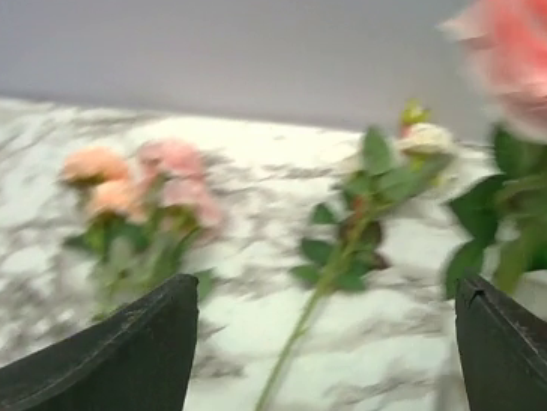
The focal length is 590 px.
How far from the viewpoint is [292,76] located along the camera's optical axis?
0.693 m

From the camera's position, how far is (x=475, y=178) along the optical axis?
2.070ft

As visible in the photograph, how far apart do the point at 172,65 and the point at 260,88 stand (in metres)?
0.114

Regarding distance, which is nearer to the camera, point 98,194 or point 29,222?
point 98,194

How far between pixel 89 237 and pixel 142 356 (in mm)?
545

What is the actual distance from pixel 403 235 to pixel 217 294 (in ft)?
0.647

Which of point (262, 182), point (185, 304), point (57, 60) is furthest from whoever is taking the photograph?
point (57, 60)

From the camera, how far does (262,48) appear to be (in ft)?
2.219

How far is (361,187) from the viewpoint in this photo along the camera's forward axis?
1.964 ft

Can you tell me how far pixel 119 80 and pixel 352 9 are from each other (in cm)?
34.4

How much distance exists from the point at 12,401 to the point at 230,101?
69.8 centimetres

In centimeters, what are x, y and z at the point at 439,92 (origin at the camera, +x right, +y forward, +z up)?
(18.4, 63.9, 12.5)

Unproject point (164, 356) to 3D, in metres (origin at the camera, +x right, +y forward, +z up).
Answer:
(-0.022, 0.124, -0.031)

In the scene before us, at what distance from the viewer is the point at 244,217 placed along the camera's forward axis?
657mm

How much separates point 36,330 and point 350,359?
31.3 cm

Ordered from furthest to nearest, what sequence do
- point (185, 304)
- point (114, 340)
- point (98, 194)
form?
point (98, 194), point (185, 304), point (114, 340)

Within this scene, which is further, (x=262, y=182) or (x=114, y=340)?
(x=262, y=182)

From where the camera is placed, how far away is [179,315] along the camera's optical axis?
13.5 centimetres

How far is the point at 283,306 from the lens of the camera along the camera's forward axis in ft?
1.871

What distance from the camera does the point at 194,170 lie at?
2.077ft

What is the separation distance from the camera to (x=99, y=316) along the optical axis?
1.986 ft

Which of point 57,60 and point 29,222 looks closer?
point 29,222

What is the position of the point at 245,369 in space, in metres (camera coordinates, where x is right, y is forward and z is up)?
(-0.024, 0.534, -0.147)
